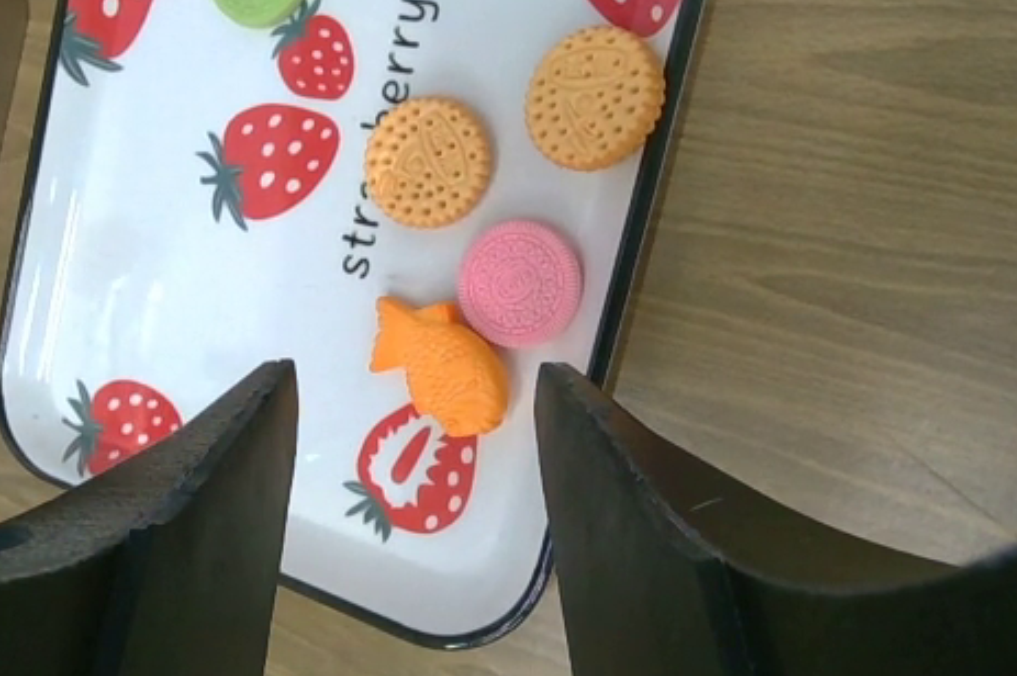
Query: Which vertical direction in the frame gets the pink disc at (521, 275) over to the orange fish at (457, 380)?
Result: down
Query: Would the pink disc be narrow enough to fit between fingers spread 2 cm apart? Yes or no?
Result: no
